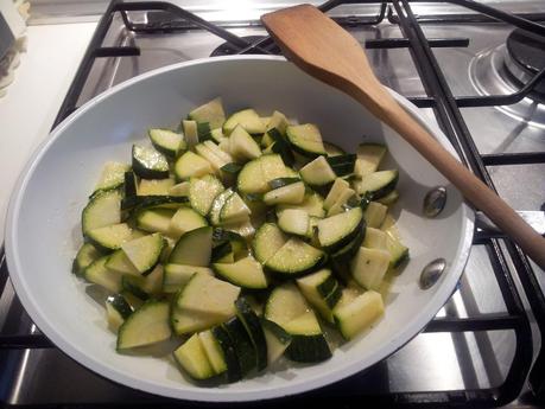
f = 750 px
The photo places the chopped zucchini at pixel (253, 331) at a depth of 15.7 in.
